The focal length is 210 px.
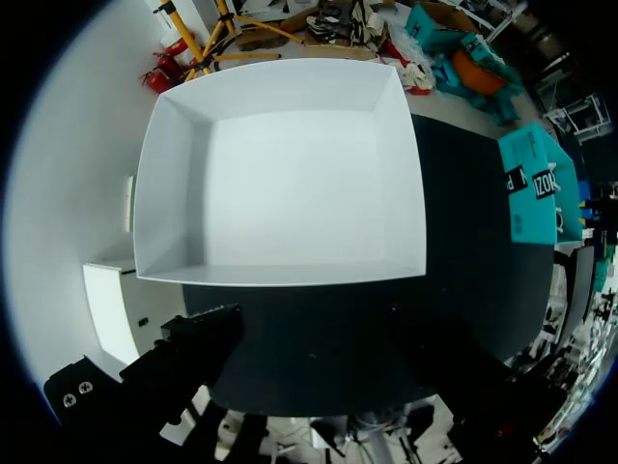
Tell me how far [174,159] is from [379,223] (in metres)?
0.389

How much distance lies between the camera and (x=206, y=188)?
1.113ft

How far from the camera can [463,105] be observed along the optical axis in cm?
105.7

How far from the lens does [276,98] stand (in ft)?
0.954

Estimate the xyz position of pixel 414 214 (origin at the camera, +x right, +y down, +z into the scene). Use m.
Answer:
(0.121, -0.028, 0.225)

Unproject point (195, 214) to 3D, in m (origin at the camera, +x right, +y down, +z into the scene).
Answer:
(-0.226, -0.044, 0.340)

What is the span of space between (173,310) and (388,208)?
1064mm

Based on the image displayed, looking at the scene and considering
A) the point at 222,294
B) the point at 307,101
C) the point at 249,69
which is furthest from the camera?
the point at 222,294

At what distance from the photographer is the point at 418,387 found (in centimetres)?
35.0

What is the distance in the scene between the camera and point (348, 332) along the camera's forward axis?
34.6 centimetres

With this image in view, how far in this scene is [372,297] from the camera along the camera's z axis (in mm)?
345

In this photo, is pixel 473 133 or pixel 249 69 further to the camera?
pixel 473 133

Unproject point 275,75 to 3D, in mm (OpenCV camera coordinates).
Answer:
(-58, -241, 231)

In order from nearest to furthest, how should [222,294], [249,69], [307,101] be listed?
[249,69], [307,101], [222,294]

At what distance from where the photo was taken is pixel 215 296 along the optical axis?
343mm

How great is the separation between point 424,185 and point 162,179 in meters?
0.471

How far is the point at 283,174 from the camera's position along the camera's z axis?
34.0cm

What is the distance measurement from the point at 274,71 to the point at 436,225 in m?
0.388

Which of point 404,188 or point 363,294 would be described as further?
point 363,294

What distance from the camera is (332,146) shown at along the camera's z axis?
340mm

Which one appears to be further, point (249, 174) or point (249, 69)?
point (249, 174)

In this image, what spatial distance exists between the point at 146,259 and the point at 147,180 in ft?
0.390

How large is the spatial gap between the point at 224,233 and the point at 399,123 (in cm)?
33.4
